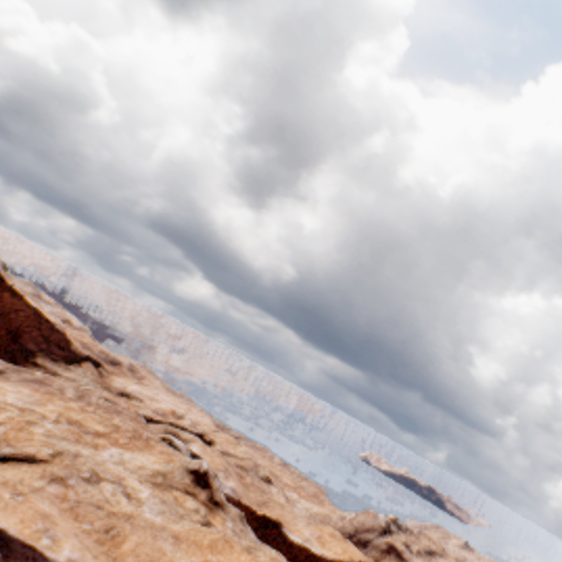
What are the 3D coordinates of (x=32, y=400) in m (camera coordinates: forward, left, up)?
(59.59, 20.35, -10.52)

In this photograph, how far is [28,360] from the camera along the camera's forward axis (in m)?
75.4

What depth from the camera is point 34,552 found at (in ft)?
106

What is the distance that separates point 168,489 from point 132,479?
453 centimetres

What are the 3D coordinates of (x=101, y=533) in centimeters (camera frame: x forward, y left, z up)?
(4027, 1026, -1516)

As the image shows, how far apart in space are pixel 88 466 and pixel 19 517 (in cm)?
1156

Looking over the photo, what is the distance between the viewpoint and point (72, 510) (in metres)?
40.4

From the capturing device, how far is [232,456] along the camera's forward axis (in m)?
79.8

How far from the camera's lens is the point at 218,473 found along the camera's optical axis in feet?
223

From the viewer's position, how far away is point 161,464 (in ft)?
197

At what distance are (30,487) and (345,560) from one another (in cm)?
4055

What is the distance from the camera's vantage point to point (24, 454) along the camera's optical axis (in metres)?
42.3

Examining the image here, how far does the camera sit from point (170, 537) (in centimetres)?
4294

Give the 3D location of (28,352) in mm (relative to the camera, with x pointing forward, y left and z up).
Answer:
(76584, 26372, -8273)

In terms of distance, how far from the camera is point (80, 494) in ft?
138
